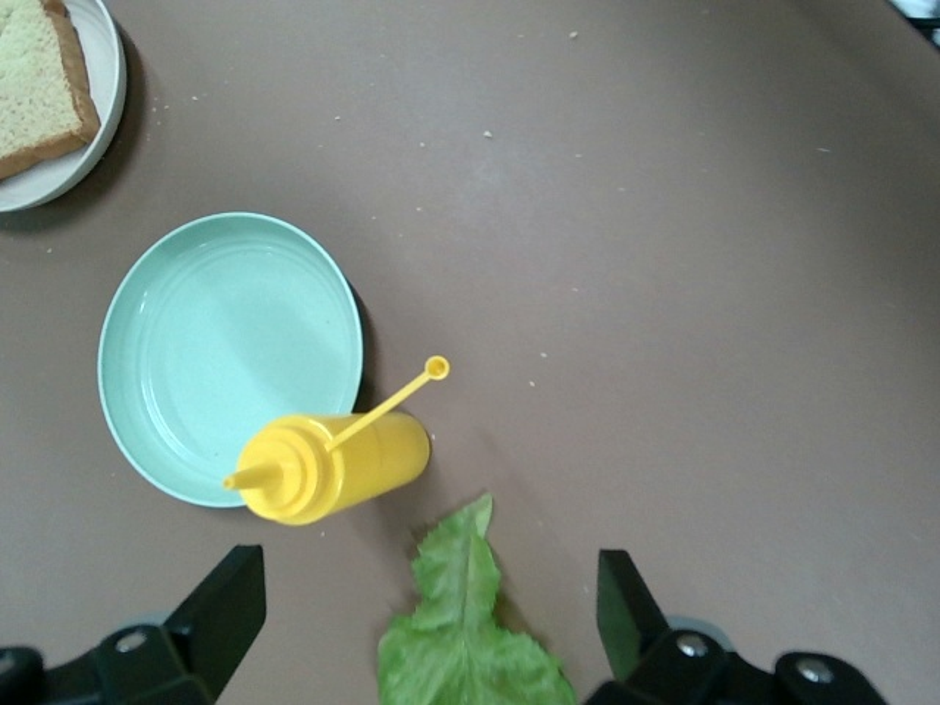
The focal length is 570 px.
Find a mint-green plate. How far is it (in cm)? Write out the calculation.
Location: (232, 331)
Opposite edges: (119, 445), (330, 258)
Apparent size = sqrt((330 - 119)^2 + (445 - 258)^2) = 282 px
True size ≈ 19.7 cm
Depth = focal length * true size / apparent size = 570 * 19.7 / 282 = 39.8 cm
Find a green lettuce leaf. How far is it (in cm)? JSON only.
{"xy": [445, 654], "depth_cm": 34.9}
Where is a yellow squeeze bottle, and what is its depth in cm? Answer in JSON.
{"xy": [309, 466], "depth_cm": 23.1}
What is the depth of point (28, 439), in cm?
43.6
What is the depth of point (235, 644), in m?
0.132
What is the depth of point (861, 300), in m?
0.333
